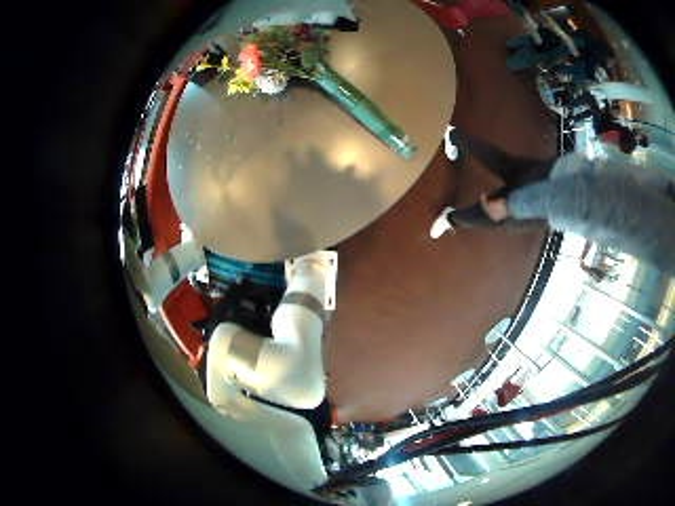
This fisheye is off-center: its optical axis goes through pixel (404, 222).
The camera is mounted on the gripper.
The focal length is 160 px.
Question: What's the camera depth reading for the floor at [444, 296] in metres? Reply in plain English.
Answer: The depth is 1.48 meters.

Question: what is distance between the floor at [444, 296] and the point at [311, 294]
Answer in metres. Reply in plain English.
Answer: 1.46 meters

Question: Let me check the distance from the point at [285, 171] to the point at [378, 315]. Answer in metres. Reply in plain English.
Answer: About 1.40 meters.

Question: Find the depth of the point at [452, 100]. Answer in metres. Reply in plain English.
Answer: I'd say 0.31 meters.

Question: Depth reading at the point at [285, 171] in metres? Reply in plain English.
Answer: 0.25 meters or so.

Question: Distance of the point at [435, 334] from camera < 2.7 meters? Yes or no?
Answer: Yes.

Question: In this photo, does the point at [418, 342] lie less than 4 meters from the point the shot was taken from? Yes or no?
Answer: Yes.

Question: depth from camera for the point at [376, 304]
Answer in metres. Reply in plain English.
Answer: The camera is 1.26 meters from the point at [376, 304].

